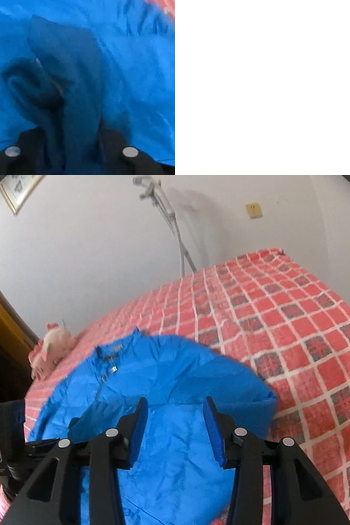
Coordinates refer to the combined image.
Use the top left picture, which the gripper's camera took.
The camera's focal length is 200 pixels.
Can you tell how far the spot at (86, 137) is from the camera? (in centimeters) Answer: About 11.1 centimeters
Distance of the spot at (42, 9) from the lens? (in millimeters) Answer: About 196 millimeters
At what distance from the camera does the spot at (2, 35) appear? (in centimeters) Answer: About 16.5 centimeters
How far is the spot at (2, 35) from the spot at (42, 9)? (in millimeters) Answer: About 57 millimeters
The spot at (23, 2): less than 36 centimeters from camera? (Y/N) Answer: Y
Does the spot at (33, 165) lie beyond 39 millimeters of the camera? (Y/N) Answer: Y
